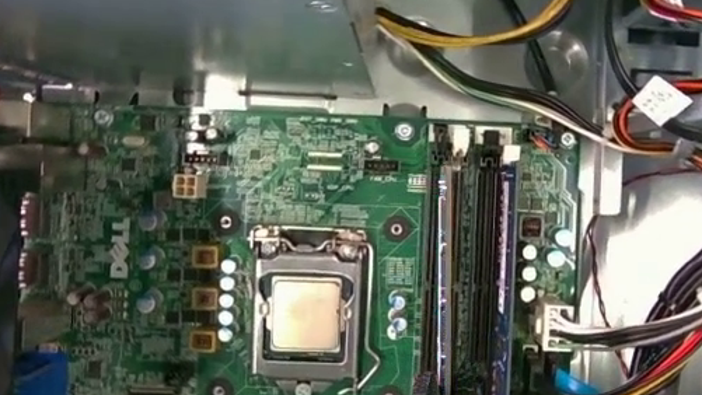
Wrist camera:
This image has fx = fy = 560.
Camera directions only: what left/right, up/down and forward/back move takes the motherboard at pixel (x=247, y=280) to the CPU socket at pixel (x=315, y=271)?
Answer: right by 1.2 in, up by 0.2 in, back by 0.1 in
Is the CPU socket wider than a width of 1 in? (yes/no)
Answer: yes
